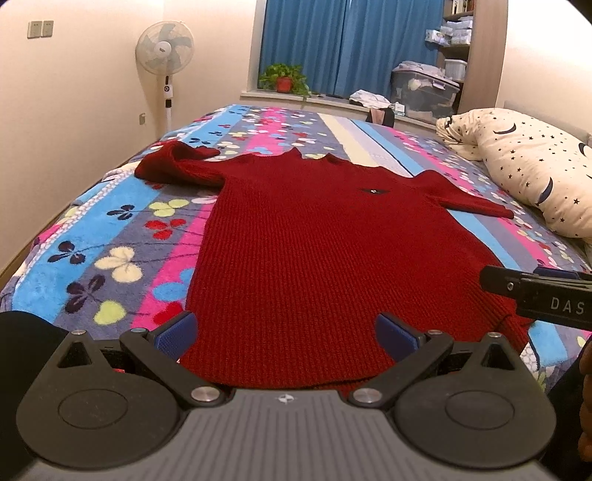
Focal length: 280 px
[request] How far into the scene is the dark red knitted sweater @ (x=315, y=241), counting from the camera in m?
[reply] approx. 0.392 meters
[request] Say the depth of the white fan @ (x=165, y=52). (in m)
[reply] approx. 1.435 meters
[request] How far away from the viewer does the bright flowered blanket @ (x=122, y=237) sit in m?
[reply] approx. 0.348 meters
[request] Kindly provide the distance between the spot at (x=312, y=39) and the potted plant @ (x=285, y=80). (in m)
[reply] approx. 0.683 meters
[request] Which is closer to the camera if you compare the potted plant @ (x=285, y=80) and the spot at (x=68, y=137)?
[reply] the spot at (x=68, y=137)
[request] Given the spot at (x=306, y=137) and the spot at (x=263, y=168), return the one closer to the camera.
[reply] the spot at (x=263, y=168)
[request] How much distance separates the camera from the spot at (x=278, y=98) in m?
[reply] approx. 2.030 meters
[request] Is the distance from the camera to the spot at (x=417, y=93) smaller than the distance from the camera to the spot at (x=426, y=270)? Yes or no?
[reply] no
